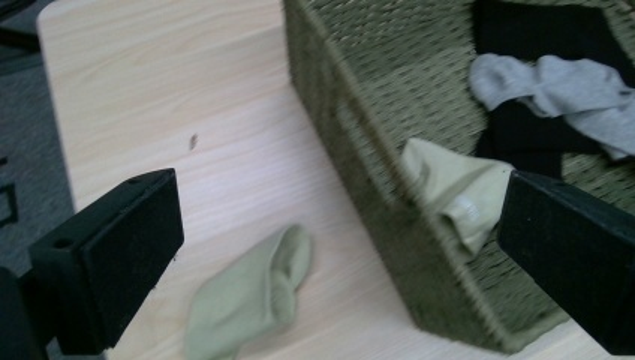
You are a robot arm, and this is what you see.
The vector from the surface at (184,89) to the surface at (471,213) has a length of 0.28 metres.
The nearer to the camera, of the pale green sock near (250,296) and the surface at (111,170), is the pale green sock near (250,296).
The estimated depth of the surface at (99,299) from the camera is 0.06 metres.
